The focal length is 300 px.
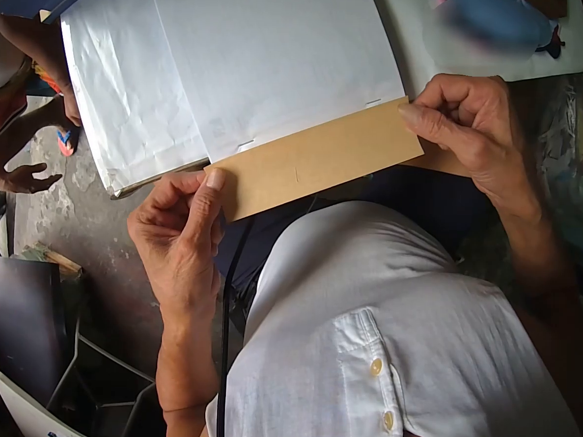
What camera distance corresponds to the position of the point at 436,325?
0.191m

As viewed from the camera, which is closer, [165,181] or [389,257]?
[165,181]

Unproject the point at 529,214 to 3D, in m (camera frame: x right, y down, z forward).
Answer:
(0.189, 0.001, 0.185)

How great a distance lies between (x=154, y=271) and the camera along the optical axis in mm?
207

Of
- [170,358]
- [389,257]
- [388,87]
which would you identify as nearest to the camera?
[388,87]

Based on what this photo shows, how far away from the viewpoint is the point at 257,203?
22.8 centimetres

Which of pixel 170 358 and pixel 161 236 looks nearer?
pixel 161 236

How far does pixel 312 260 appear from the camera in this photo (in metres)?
0.342

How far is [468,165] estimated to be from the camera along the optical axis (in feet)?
0.563

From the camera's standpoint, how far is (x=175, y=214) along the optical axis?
0.231 m

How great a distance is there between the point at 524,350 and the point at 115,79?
384 mm

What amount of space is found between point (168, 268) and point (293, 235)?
9.14 inches

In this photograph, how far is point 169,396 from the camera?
30.0 cm

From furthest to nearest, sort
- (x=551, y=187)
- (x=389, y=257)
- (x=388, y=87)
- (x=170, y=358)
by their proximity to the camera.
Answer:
(x=551, y=187)
(x=389, y=257)
(x=170, y=358)
(x=388, y=87)

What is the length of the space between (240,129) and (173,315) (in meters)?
0.155

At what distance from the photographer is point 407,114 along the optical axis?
191mm

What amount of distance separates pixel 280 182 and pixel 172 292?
117 millimetres

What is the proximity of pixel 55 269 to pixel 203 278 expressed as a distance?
3.980 feet

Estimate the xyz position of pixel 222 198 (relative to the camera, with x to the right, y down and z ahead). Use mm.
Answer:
(-51, -14, 218)

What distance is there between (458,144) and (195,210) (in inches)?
7.33

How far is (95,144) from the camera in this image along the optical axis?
0.733 feet

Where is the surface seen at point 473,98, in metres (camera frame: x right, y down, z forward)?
(0.130, -0.083, 0.172)
